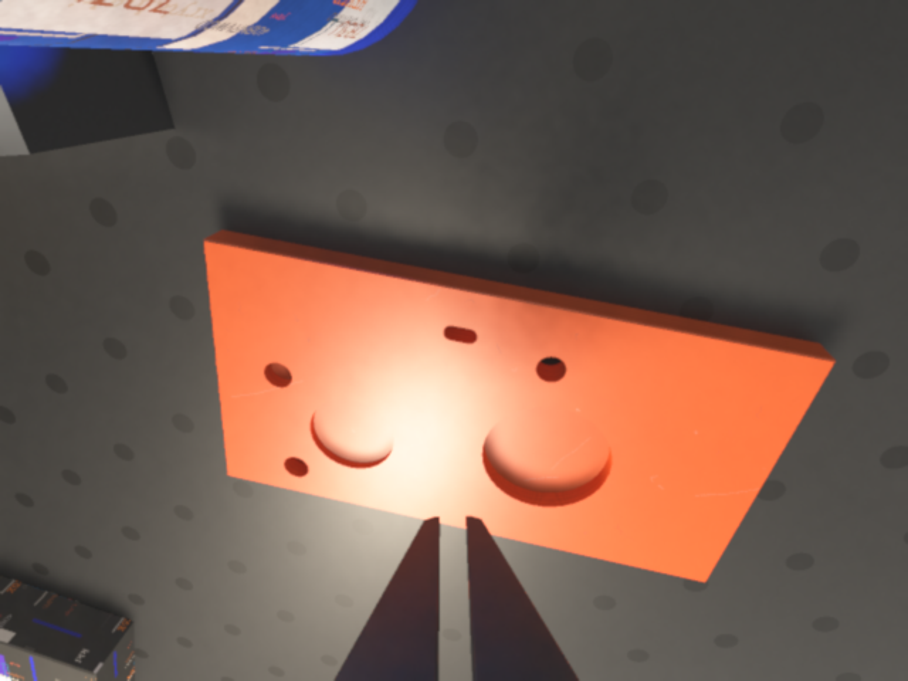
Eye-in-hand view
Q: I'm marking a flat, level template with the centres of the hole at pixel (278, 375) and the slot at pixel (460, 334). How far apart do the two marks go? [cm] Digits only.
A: 6.6
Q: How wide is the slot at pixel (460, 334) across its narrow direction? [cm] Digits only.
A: 0.5
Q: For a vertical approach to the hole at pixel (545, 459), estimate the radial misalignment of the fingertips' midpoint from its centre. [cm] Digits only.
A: 2.7
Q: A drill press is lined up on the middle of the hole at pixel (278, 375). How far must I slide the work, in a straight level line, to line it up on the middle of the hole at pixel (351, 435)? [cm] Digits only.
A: 3.3
